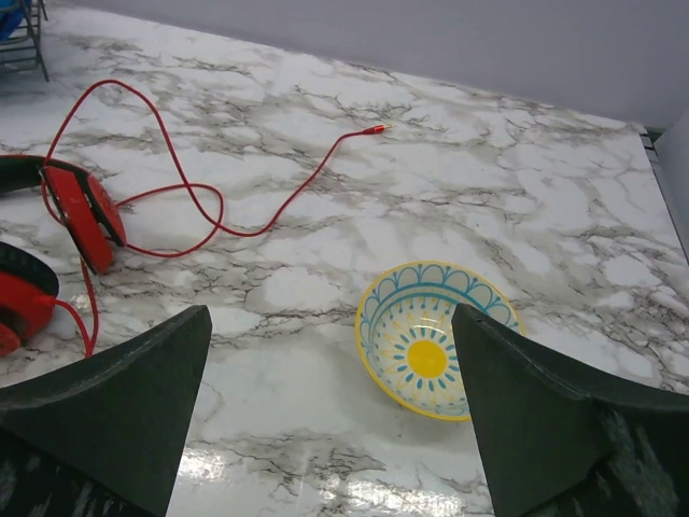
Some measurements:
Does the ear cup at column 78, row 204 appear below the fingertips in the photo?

Nope.

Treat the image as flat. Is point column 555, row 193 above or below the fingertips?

Above.

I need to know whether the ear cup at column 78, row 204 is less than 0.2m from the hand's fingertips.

Nope.

